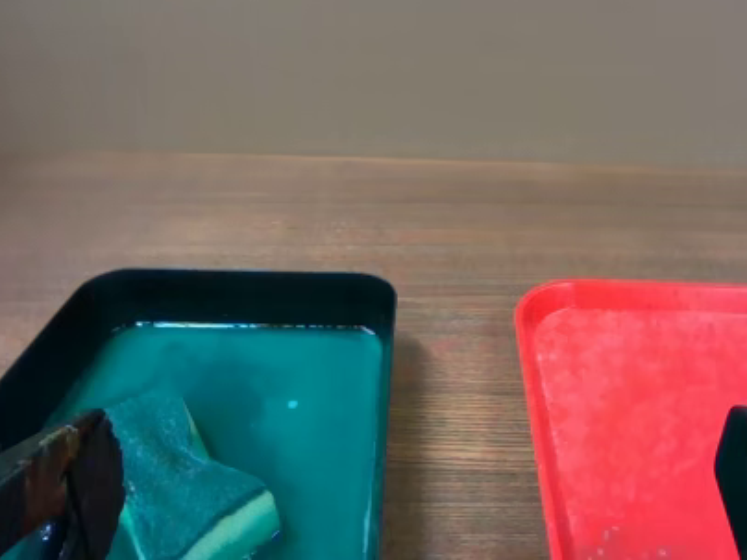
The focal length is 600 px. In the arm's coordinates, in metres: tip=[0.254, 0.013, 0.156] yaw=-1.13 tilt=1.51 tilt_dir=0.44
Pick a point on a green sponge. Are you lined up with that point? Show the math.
Green sponge: at (200, 514)
Where the gripper would land if lowered vertically: below the picture
Error right in the picture ~ -0.081 m
Error up in the picture ~ 0.077 m
Picture right, in the arm's axes = (cos(yaw), sin(yaw)) = (cos(-1.13), sin(-1.13)) = (0.427, -0.904)
Picture up, in the arm's axes = (-sin(yaw), cos(yaw)) = (0.904, 0.427)
Move = error right * picture right + error up * picture up = -0.081 * (0.427, -0.904) + 0.077 * (0.904, 0.427) = (0.035, 0.106) m
Goal = tip + move = (0.254, 0.013) + (0.035, 0.106) = (0.289, 0.119) m
Length of the move = sqrt(0.035**2 + 0.106**2) = 0.112 m
Lined up (within 0.02 m)? 0.112 >= 0.02, so no
